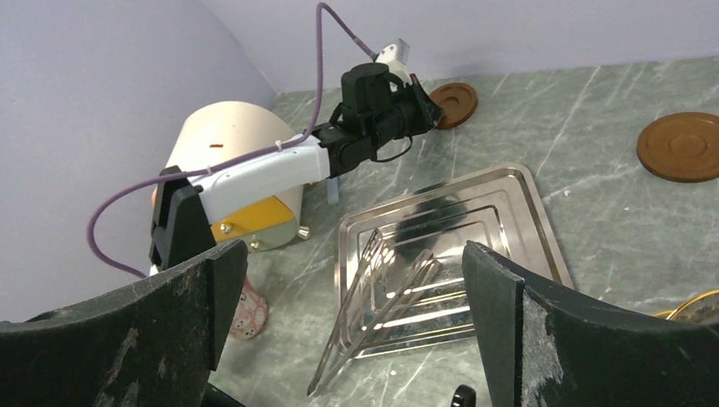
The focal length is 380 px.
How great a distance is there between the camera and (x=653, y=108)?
0.540m

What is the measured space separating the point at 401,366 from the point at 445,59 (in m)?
0.576

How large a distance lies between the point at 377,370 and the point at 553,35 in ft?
1.984

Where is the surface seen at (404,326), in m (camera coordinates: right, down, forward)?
(0.067, 0.181, 0.556)

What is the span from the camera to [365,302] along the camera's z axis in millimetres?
606

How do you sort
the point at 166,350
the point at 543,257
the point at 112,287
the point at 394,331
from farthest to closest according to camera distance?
the point at 112,287 > the point at 394,331 > the point at 543,257 > the point at 166,350

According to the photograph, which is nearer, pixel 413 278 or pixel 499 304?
pixel 499 304

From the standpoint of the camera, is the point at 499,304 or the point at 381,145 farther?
the point at 381,145

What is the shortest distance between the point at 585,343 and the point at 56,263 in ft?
2.883

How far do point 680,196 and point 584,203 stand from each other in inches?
4.28

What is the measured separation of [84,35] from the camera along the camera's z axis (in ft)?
2.317

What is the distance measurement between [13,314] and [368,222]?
0.633 meters

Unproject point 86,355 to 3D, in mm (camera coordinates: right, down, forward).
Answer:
(-47, 26, 66)

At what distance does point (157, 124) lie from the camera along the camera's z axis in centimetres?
82.7

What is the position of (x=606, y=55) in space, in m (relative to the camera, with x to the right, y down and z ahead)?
(0.410, -0.245, 0.606)

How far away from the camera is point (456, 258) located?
0.569 meters

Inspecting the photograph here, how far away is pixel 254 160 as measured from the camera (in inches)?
18.97

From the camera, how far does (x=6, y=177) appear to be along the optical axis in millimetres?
636

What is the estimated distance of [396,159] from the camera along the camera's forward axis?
73.2cm

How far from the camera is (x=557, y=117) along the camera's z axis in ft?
1.995

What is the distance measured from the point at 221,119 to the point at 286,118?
37.6 cm

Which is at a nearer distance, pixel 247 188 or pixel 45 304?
pixel 247 188

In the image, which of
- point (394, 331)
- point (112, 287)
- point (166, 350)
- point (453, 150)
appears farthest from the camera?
point (112, 287)
